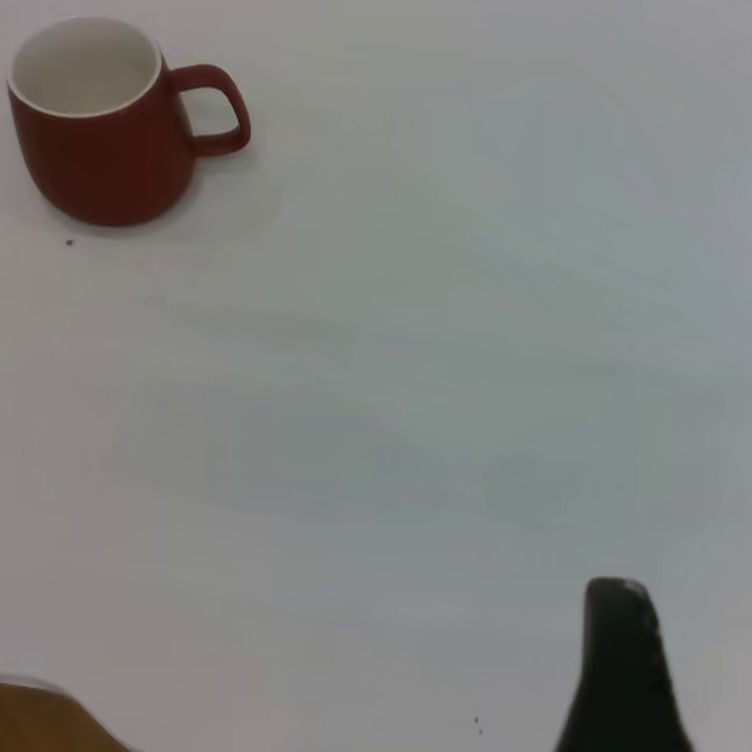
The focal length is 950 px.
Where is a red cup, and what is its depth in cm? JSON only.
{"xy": [104, 149], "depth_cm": 50.8}
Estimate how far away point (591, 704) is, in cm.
9.6
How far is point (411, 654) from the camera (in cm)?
45.6
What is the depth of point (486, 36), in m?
0.676
